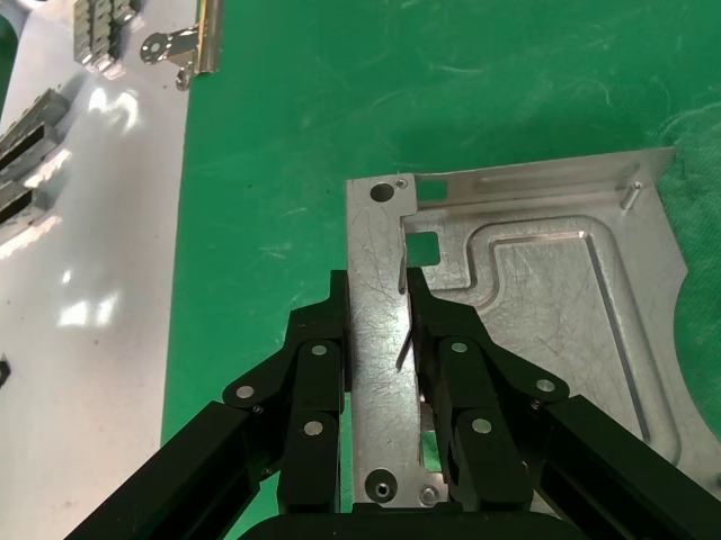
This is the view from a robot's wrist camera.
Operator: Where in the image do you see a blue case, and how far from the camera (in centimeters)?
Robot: Not in frame
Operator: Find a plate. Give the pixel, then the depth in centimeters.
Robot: x=542, y=325, 17.6 cm
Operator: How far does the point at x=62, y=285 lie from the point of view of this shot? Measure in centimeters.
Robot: Around 50.2 cm
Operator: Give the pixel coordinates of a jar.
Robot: Not found
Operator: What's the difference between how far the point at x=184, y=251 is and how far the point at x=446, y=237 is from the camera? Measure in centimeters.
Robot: Around 7.8 cm
